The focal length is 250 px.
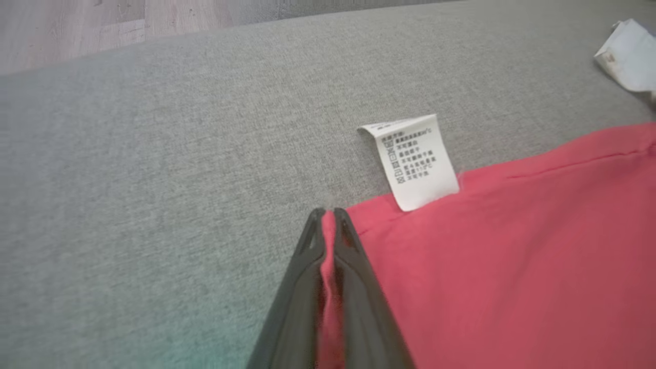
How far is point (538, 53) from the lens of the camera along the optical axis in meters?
0.17

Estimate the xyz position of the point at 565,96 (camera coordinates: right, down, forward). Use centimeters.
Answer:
(14.9, -6.3, 14.9)

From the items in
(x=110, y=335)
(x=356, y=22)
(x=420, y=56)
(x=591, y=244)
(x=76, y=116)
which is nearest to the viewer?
(x=110, y=335)

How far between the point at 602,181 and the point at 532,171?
0.119 feet

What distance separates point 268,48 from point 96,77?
0.352 ft

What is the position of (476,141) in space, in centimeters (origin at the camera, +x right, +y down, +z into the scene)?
(7.7, -2.8, 12.7)

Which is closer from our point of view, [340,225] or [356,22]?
[340,225]

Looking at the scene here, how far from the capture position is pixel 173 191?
10.8cm

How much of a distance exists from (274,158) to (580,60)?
0.756 ft

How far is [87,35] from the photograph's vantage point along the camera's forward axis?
70.3 centimetres

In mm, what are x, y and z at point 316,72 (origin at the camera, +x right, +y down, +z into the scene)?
(-7, -74, 149)

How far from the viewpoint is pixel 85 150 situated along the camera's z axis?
117 mm

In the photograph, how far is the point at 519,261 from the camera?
0.324 feet

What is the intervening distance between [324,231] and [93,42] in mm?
1028

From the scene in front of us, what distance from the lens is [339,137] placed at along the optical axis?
124mm

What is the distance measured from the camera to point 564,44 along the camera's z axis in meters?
0.18

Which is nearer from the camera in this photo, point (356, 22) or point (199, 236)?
point (199, 236)

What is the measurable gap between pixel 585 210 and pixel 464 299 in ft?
0.26

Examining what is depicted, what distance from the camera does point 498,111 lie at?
0.14 metres

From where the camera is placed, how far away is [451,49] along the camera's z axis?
0.547ft

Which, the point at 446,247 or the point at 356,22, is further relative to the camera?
the point at 356,22

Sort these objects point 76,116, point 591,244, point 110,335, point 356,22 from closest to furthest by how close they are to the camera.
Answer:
point 110,335
point 591,244
point 76,116
point 356,22

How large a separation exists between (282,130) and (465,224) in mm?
95
